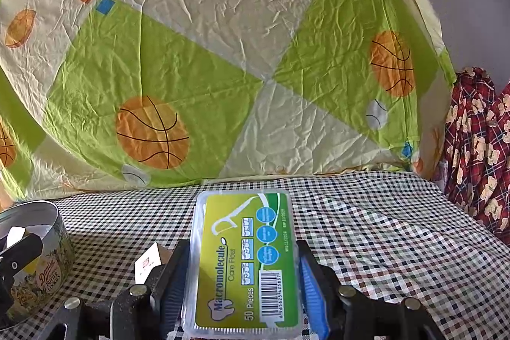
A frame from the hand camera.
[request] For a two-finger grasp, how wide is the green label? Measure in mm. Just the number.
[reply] 41
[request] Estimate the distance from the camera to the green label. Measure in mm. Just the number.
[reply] 92
